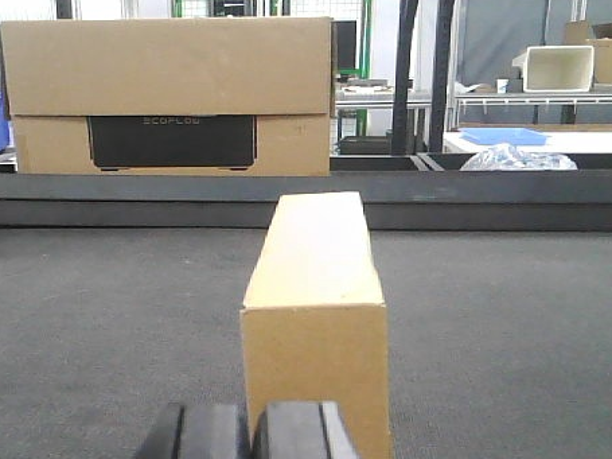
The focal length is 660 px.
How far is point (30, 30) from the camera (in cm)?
91.5
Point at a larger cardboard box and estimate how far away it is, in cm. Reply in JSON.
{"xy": [167, 97], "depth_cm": 93.2}
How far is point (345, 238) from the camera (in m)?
0.268
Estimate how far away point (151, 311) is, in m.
0.648
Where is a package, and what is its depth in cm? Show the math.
Pixel: (316, 308)
Endpoints: (243, 351), (387, 345)
Apparent span = √((387 − 243)² + (351 − 345)²) = 144 px
True span ≈ 4.2 cm
Depth = focal length × true span / apparent span = 660 × 4.2 / 144 = 19.2 cm
